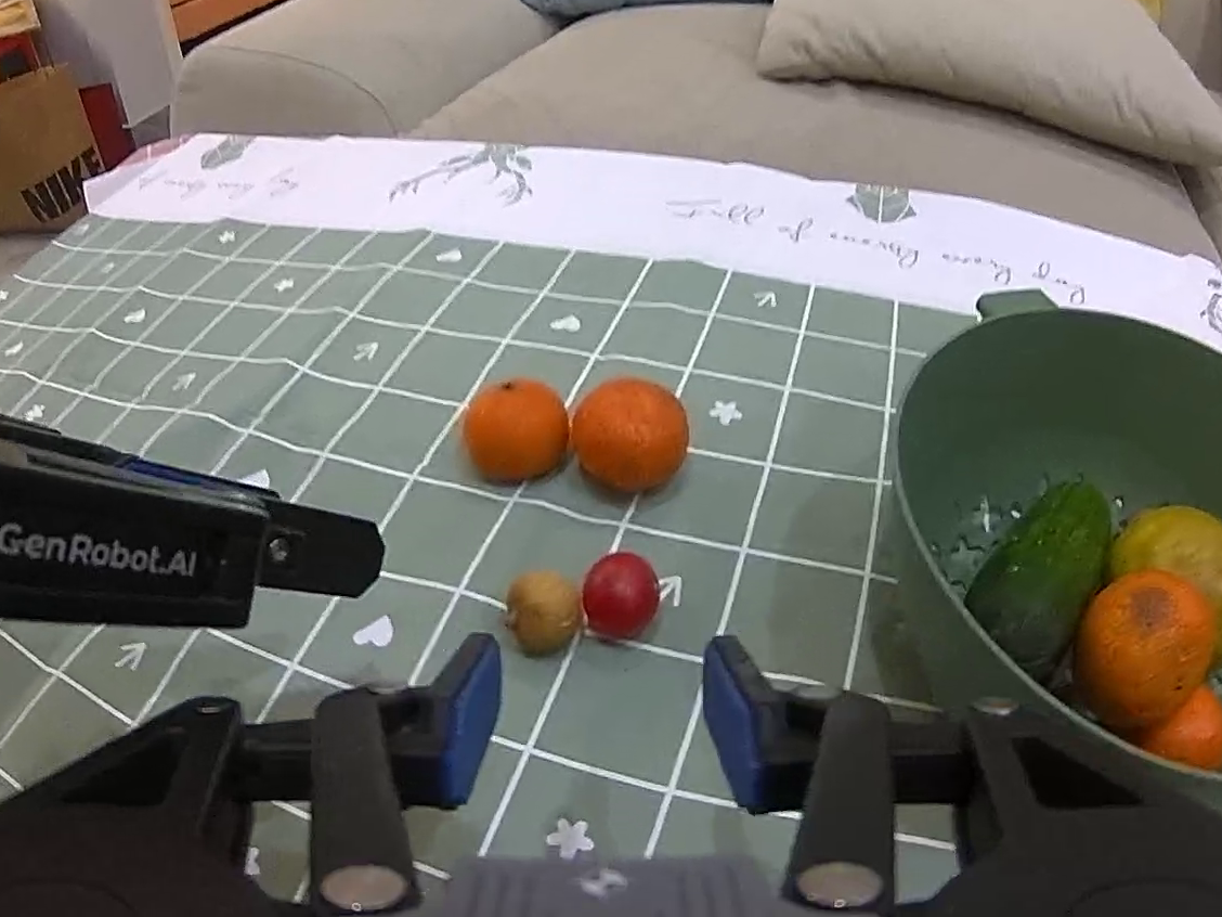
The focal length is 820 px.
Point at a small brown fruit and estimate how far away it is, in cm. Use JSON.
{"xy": [543, 611], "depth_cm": 26.2}
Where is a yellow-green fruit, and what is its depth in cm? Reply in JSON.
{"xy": [1197, 553], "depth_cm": 20.8}
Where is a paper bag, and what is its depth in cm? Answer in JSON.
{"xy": [26, 163], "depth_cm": 143.2}
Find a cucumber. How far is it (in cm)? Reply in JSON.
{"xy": [1038, 580], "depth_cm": 19.5}
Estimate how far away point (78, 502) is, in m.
0.087
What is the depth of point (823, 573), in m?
0.289
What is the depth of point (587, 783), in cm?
23.7
